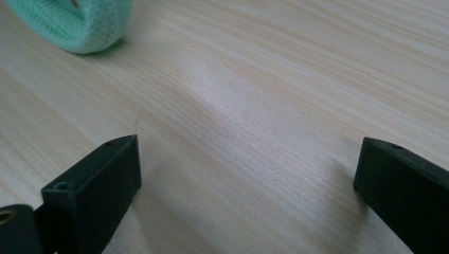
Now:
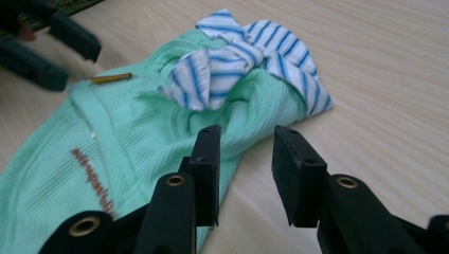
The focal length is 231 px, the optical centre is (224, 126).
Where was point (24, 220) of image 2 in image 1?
out of view
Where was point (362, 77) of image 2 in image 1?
out of view
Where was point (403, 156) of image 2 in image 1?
out of view
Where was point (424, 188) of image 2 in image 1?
[359, 11]
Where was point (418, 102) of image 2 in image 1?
out of view
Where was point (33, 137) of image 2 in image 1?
out of view
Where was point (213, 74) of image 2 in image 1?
out of view
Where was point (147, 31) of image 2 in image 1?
out of view
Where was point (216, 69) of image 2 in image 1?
out of view
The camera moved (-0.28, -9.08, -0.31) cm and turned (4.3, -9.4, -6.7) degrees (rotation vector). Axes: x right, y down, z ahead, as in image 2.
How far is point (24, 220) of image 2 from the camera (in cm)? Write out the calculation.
Match in image 1: out of view, so can't triangulate
Depth ~ 15.3 cm
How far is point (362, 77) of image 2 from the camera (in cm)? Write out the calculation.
Match in image 1: out of view, so can't triangulate
Depth ~ 19.2 cm
